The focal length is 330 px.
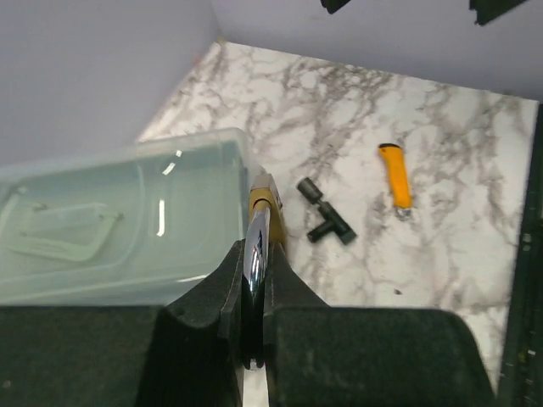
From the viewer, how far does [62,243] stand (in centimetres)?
33.7

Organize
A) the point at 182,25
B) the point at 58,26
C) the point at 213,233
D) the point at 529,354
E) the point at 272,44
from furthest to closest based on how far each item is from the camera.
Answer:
the point at 272,44 > the point at 182,25 > the point at 58,26 > the point at 529,354 > the point at 213,233

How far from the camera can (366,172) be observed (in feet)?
1.93

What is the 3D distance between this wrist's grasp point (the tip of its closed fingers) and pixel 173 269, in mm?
184

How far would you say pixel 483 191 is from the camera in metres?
0.54

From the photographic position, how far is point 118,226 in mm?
341

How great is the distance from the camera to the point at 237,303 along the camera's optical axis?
3.18 inches

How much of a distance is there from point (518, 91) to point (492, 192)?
0.865ft

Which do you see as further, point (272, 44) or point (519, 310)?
point (272, 44)

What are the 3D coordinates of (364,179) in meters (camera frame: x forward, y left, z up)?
(0.581, -0.157, 0.049)

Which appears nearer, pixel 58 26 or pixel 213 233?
pixel 213 233

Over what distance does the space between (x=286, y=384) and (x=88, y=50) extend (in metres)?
0.67

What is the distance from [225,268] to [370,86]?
0.68 m

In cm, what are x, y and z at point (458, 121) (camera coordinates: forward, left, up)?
(61.8, -34.6, 16.1)

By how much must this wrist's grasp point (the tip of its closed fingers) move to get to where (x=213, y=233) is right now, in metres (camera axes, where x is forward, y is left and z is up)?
(0.169, 0.051, -0.006)

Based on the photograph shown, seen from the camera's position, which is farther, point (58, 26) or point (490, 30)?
point (490, 30)

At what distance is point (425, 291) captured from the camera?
0.48 meters

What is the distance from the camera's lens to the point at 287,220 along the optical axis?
1.834 feet

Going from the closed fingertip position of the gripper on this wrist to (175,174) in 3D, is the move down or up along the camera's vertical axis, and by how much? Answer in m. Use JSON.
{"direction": "up", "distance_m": 0.055}

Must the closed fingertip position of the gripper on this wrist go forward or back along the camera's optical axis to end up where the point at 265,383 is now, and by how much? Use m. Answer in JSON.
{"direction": "back", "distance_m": 0.084}

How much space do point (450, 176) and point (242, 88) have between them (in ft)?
1.51

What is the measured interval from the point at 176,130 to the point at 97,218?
39.2 cm

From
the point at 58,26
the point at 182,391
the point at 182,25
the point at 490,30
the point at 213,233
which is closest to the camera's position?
the point at 182,391

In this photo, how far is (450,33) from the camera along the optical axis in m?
0.62

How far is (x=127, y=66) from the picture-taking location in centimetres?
62.9

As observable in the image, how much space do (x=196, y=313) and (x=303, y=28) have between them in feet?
2.61

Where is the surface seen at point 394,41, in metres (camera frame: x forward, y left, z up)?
(0.675, -0.247, 0.339)
